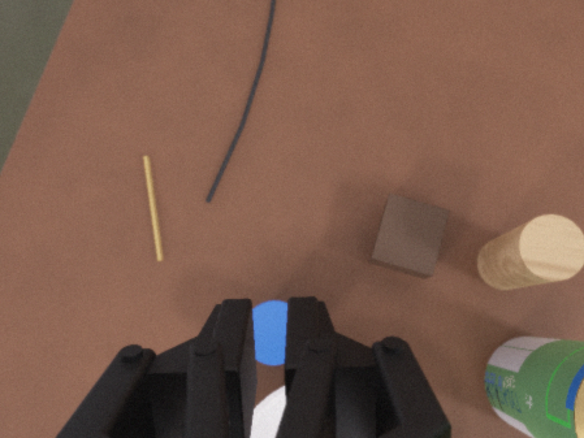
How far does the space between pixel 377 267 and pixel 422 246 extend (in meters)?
0.038

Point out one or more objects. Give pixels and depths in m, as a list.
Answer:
- cylinder (269, 332): 0.295 m

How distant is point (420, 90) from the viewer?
362mm

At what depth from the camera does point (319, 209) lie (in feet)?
1.159

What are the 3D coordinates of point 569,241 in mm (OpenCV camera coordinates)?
(132, 11, 260)

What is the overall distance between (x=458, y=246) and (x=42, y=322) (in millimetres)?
262

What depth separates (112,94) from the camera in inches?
14.87

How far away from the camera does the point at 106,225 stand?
36.2 centimetres

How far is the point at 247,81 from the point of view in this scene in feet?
1.222

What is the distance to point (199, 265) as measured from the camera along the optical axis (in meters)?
0.353

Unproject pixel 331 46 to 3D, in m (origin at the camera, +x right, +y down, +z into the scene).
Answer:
(0.026, -0.116, 0.372)

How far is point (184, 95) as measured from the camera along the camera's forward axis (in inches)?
14.72

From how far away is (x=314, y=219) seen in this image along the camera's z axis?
1.157 feet
